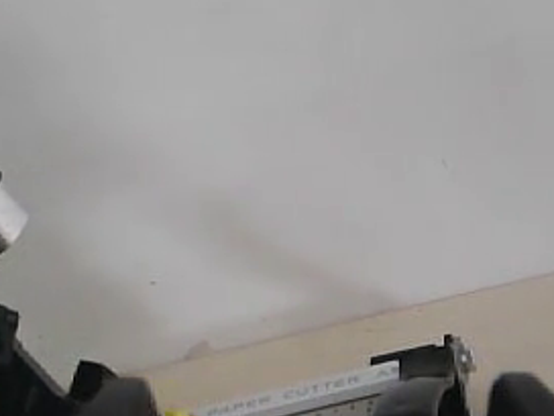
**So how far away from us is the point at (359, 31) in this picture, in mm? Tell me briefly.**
The depth of the point at (359, 31) is 614 mm.

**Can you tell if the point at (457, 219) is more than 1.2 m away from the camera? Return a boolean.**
false

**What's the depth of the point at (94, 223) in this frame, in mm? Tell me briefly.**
The depth of the point at (94, 223) is 696 mm.

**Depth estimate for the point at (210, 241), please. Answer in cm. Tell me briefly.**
Measured from the camera, the point at (210, 241) is 69.4 cm away.

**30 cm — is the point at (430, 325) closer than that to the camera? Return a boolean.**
false

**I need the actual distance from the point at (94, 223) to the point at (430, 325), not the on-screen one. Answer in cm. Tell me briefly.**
A string stretched from the point at (94, 223) to the point at (430, 325) would measure 23.9 cm.

